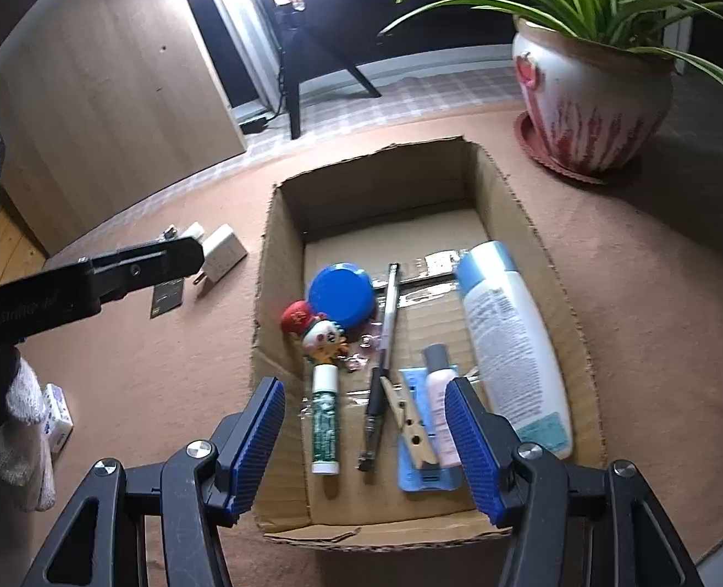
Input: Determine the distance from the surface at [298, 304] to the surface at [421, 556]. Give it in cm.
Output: About 18.2 cm, straight-line.
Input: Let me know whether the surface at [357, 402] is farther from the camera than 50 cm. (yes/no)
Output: no
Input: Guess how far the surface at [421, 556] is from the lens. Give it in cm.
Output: About 15.6 cm.
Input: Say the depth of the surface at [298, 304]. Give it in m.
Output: About 0.225 m from the camera.
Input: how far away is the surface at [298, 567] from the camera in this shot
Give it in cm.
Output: Looks like 16.5 cm.
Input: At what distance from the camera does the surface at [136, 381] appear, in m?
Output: The surface at [136, 381] sits about 0.278 m away.
